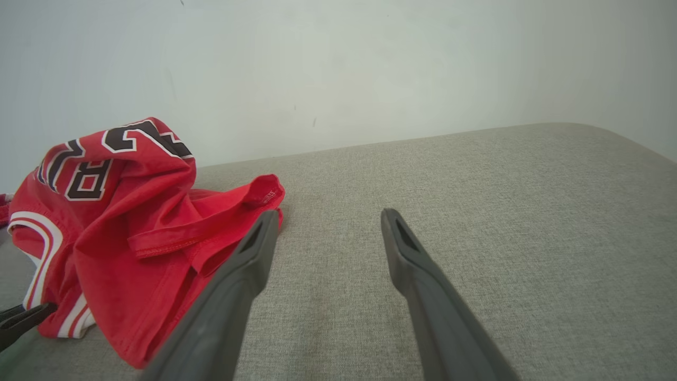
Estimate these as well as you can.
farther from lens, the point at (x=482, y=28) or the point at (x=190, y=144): the point at (x=190, y=144)
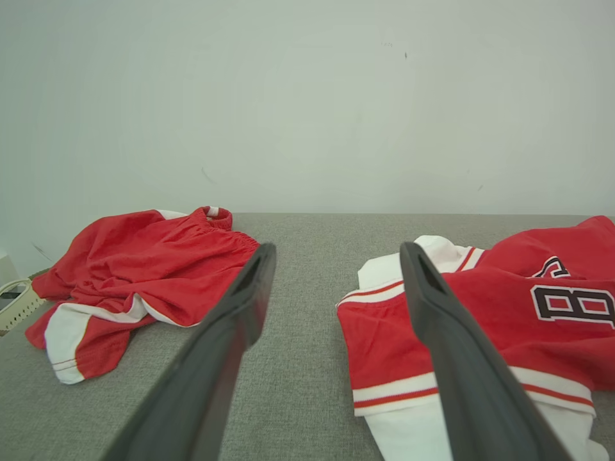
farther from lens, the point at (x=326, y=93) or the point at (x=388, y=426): the point at (x=326, y=93)
